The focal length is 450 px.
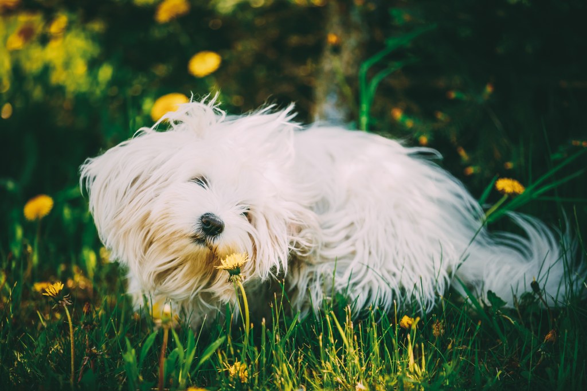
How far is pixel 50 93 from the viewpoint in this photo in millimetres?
3281

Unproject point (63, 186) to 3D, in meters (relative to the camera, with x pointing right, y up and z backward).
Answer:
(-1.44, 0.06, -2.80)

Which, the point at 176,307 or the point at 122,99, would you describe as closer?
the point at 176,307

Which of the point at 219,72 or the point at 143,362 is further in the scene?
the point at 219,72

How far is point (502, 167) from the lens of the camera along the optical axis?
2252mm

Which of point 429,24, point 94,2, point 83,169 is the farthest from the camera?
point 94,2

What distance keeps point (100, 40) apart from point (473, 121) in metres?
2.55

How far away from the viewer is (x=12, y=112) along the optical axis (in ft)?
9.84

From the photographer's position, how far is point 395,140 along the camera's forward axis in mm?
2246

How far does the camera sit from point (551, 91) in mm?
2273

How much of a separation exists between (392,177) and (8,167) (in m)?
2.44

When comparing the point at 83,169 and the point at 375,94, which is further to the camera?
the point at 375,94

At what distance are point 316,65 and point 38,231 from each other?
6.24 feet

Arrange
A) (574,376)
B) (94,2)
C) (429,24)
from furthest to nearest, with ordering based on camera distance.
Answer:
(94,2) > (429,24) > (574,376)

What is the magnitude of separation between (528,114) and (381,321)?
1.40 metres

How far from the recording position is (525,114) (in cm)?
227

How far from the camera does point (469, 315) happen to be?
1.67m

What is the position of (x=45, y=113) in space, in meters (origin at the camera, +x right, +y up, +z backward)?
(-1.72, 0.57, -3.09)

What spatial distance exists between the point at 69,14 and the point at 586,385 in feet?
10.4

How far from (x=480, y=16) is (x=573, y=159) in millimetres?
821

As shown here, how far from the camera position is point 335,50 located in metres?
2.69

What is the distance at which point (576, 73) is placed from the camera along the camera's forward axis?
7.11 ft

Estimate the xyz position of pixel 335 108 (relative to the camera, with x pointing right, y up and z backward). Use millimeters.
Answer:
(251, 525, -2703)
